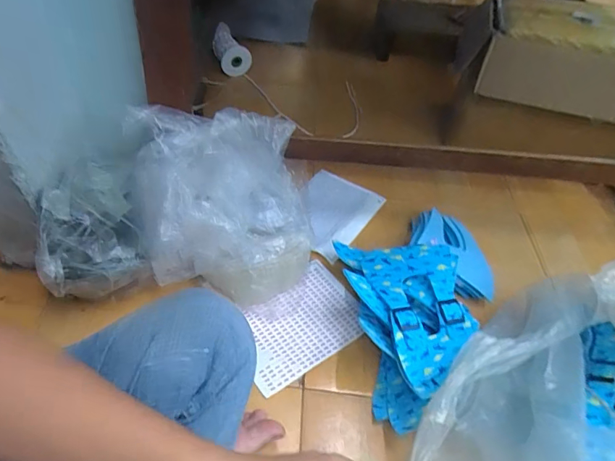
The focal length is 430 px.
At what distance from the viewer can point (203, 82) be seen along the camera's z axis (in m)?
1.065

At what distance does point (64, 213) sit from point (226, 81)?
2.279ft

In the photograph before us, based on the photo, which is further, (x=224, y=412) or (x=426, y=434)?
(x=426, y=434)

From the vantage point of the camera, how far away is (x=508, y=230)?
0.871 m

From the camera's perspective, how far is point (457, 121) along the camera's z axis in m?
0.939

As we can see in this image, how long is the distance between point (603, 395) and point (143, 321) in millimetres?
499

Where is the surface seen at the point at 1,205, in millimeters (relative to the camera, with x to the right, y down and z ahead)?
(-425, -35, 549)

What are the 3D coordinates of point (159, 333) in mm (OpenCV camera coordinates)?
(-131, 91, 369)

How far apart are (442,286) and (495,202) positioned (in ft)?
1.218

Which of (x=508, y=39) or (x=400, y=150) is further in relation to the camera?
(x=508, y=39)

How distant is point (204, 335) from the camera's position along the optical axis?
15.06 inches

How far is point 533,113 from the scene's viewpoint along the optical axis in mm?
857

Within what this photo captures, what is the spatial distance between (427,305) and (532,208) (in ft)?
1.389

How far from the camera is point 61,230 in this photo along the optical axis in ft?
1.807

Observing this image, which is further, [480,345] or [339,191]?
[339,191]

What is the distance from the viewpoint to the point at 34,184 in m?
0.539

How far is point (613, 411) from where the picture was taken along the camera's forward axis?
51.0 cm

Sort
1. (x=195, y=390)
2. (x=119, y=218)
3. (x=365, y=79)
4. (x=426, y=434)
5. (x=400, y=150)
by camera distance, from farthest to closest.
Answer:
(x=365, y=79)
(x=400, y=150)
(x=119, y=218)
(x=426, y=434)
(x=195, y=390)

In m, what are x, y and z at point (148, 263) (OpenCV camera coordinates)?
(-0.237, 0.049, 0.618)

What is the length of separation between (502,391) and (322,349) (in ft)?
0.752

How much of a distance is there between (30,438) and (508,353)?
0.470 meters

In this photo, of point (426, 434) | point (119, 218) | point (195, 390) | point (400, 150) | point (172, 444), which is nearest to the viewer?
point (172, 444)

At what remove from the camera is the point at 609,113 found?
33.32 inches
